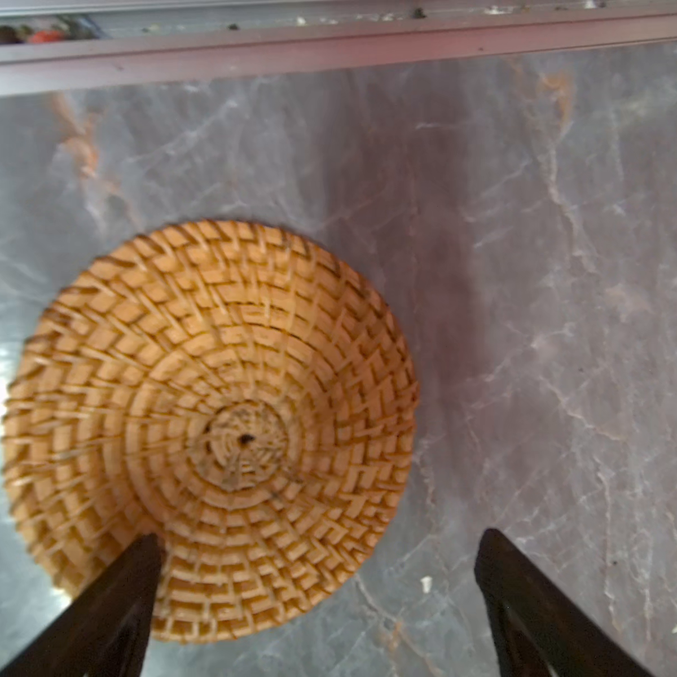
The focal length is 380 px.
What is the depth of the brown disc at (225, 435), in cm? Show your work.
Real size: about 10.6 cm
Opposite edges: (29, 340), (392, 517)
Size in pixels = sqrt((392 - 29)^2 + (517 - 340)^2) = 404 px
Depth = focal length * real size / size in pixels = 380 * 10.6 / 404 = 10.0 cm
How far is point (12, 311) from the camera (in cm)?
8.8
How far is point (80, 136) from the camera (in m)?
0.090
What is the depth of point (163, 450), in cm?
9.6
